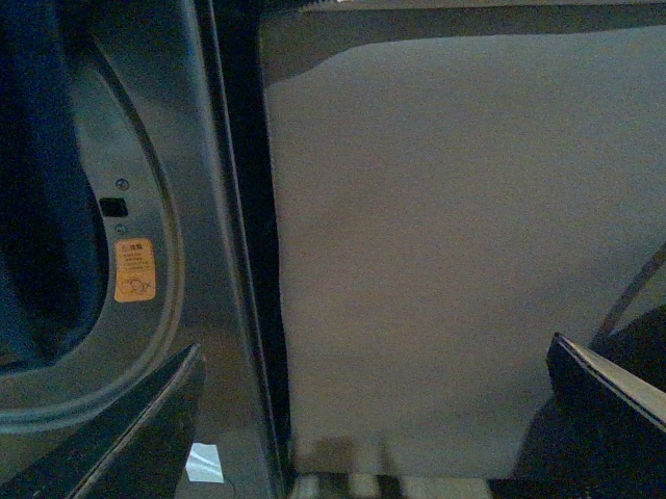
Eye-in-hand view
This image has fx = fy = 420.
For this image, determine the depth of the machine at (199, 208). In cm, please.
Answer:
27.6 cm.
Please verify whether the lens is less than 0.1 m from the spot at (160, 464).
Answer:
Yes.
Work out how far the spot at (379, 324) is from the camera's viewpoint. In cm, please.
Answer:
33.7 cm.
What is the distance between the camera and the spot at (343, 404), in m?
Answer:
0.394 m.
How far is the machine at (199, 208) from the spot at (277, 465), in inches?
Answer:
11.7 in.
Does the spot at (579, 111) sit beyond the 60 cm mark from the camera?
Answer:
No.
